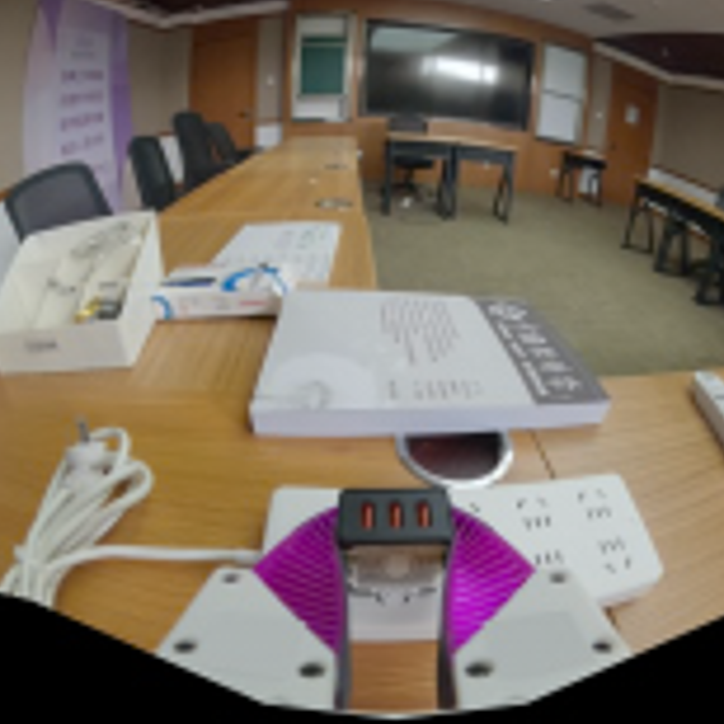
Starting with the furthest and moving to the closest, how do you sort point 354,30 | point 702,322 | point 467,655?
point 354,30, point 702,322, point 467,655

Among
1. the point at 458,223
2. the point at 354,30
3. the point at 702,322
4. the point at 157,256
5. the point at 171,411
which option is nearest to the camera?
the point at 171,411

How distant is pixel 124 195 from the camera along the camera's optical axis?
3.50m

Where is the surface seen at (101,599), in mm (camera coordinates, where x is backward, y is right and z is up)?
(-170, -157, -140)

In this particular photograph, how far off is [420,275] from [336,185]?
4.726 feet

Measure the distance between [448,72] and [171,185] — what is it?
4290 mm

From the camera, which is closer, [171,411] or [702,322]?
[171,411]

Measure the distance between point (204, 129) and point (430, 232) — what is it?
1.92 m

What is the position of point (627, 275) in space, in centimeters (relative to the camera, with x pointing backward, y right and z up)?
(-273.2, 210.3, 68.3)

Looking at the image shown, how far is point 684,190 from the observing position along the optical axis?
4.41 meters

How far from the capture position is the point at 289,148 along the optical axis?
79.61 inches

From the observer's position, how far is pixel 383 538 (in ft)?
0.40

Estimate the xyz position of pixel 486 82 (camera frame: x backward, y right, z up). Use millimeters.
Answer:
(-4260, 1551, 3638)

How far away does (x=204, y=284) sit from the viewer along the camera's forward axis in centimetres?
44.2

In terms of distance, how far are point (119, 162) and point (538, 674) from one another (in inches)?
180.47

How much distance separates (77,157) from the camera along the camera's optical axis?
2.55 metres

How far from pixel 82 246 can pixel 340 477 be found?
39.2 cm

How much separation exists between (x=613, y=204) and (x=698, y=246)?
1.90 m

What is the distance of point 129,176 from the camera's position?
11.511 feet

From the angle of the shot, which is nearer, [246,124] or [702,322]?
[702,322]

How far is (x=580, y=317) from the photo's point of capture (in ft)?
6.80

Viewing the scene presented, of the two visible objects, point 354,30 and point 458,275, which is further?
point 354,30

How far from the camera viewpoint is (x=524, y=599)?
82 millimetres
